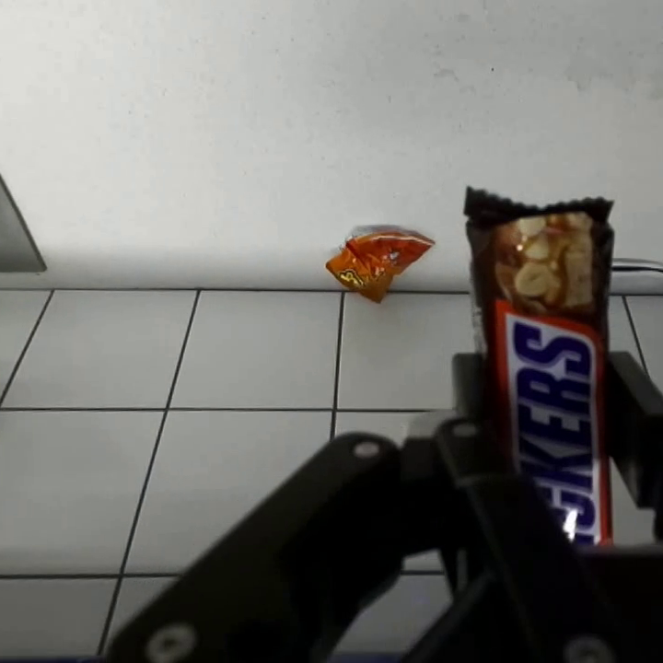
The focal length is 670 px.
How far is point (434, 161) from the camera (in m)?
0.796
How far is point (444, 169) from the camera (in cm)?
80.5
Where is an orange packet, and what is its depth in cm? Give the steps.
Location: (384, 247)
Edge pixels: (346, 286), (402, 228)
Size in pixels = sqrt((402 - 346)**2 + (286 - 228)**2) = 81 px
Real size ~ 10.9 cm
Distance from the camera = focal length * real size / size in pixels = 670 * 10.9 / 81 = 90.2 cm
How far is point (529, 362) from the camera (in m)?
0.149
